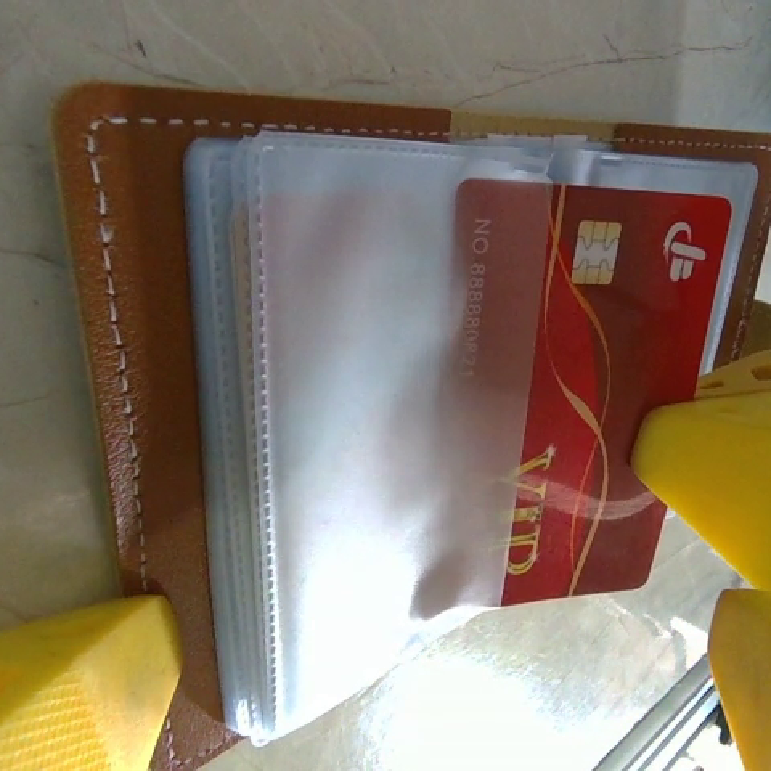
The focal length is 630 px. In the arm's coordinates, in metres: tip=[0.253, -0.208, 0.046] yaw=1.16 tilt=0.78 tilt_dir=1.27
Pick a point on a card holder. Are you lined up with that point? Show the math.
Card holder: pixel (138, 323)
Where the gripper would land if lowered straight down: (362, 570)
Offset right in the image: about -0.027 m
Offset up in the image: about 0.047 m
Image right, in the arm's axes = (cos(yaw), sin(yaw)) = (cos(1.16), sin(1.16)) = (0.399, 0.917)
Image up, in the arm's axes = (-sin(yaw), cos(yaw)) = (-0.917, 0.399)
Move = offset right * image right + offset up * image up = -0.027 * (0.399, 0.917) + 0.047 * (-0.917, 0.399) = (-0.054, -0.006) m
New position = tip + move = (0.253, -0.208) + (-0.054, -0.006) = (0.199, -0.214) m
Length of the move = sqrt((-0.054)^2 + (-0.006)^2) = 0.054 m
Lined up (within 0.02 m)? 0.054 >= 0.02, so no
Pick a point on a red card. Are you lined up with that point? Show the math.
Red card: pixel (606, 371)
Where the gripper would land if lowered straight down: (362, 570)
Offset right in the image: about 0.051 m
Offset up in the image: about 0.025 m
Image right, in the arm's axes = (cos(yaw), sin(yaw)) = (cos(1.16), sin(1.16)) = (0.399, 0.917)
Image up, in the arm's axes = (-sin(yaw), cos(yaw)) = (-0.917, 0.399)
Move = offset right * image right + offset up * image up = 0.051 * (0.399, 0.917) + 0.025 * (-0.917, 0.399) = (-0.003, 0.057) m
New position = tip + move = (0.253, -0.208) + (-0.003, 0.057) = (0.250, -0.151) m
Length of the move = sqrt((-0.003)^2 + 0.057^2) = 0.057 m
Lined up (within 0.02 m)? 0.057 >= 0.02, so no
